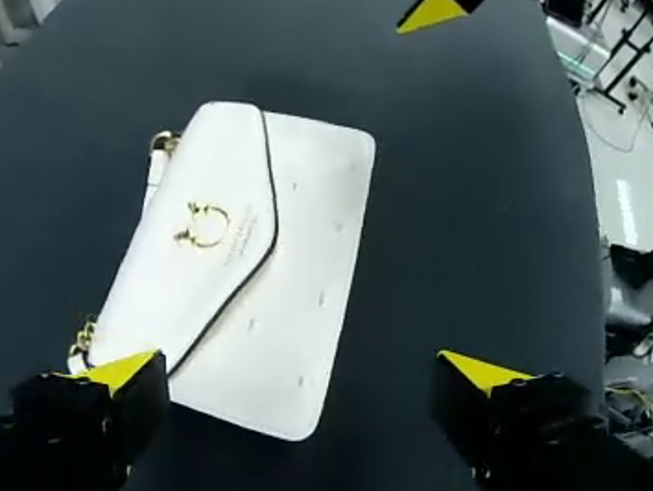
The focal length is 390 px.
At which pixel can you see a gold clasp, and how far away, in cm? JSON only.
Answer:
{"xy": [205, 224], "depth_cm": 21.6}

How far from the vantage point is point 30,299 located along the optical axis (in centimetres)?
23.0

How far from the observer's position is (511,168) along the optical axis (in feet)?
1.177

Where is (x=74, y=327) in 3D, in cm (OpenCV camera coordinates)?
(-17.7, 6.1, 23.1)

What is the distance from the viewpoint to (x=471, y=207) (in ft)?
1.085

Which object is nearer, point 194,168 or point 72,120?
point 194,168

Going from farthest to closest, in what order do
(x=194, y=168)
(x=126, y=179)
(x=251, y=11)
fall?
(x=251, y=11)
(x=126, y=179)
(x=194, y=168)

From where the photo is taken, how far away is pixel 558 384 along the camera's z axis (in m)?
0.076

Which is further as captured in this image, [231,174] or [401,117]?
[401,117]

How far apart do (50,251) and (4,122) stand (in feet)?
0.554

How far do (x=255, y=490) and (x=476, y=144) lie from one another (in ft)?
1.163

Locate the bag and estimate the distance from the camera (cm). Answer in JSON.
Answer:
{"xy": [237, 270], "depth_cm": 20.7}

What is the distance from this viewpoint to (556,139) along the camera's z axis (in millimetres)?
394

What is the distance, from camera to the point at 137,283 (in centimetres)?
20.0

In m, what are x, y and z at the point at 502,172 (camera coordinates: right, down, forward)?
(0.175, -0.069, 0.354)

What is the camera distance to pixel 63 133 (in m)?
0.284

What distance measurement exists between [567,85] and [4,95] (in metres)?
0.713

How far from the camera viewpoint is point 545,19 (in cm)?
52.4

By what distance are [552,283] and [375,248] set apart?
0.178 meters
